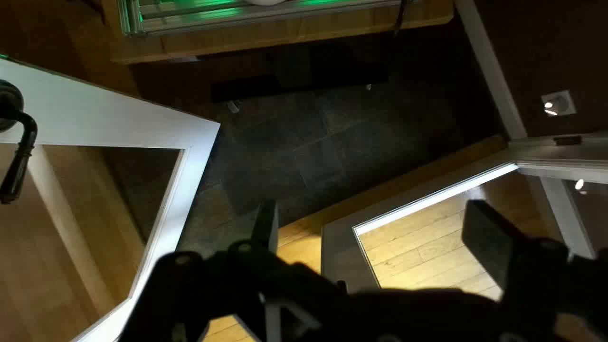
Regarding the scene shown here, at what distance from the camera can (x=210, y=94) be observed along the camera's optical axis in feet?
4.366

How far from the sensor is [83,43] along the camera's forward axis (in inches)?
52.08

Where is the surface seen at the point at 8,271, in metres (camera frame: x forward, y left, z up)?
(1.059, 0.907, -0.298)

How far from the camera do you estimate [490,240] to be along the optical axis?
13.8 cm

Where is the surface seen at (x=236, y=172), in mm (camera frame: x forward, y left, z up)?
(1361, 274, 4)

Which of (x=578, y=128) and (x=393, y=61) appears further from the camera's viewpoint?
(x=393, y=61)

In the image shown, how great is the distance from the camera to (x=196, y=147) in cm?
117.6

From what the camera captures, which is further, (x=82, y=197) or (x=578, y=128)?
(x=82, y=197)

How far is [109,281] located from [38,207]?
384 mm

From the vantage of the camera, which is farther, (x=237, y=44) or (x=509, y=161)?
(x=509, y=161)

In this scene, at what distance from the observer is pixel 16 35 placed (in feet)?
4.332

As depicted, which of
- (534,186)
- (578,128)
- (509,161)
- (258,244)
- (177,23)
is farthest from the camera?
(534,186)

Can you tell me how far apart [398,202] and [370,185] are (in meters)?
0.203

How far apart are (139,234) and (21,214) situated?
14.92 inches

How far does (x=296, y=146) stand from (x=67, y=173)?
0.910m

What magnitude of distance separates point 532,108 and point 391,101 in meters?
0.458

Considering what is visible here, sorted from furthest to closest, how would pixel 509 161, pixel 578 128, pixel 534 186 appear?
pixel 534 186 > pixel 509 161 > pixel 578 128

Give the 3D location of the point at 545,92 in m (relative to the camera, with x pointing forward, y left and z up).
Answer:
(0.990, -0.679, 0.232)

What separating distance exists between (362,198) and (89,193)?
1077mm

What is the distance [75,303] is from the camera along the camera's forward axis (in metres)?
1.241

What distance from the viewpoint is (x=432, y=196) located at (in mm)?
1089

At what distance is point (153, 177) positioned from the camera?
1.364 metres

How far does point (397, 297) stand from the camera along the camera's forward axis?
0.097m
